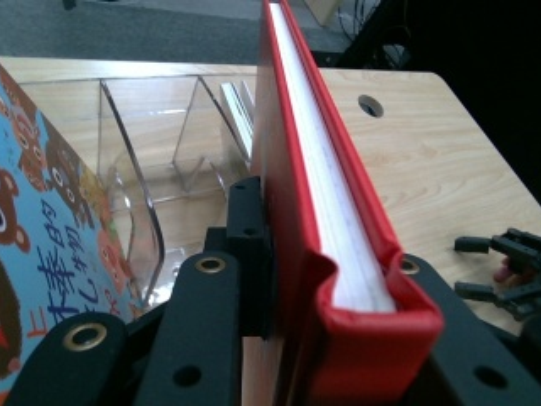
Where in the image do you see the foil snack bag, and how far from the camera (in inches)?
No foil snack bag in view, so I can't say.

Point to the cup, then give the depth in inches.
I can't see the cup here.

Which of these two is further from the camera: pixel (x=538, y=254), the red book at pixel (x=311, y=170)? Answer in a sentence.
Comparing how far pixel (x=538, y=254) and the red book at pixel (x=311, y=170) are from the camera, the farther is pixel (x=538, y=254).

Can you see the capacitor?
Nope.

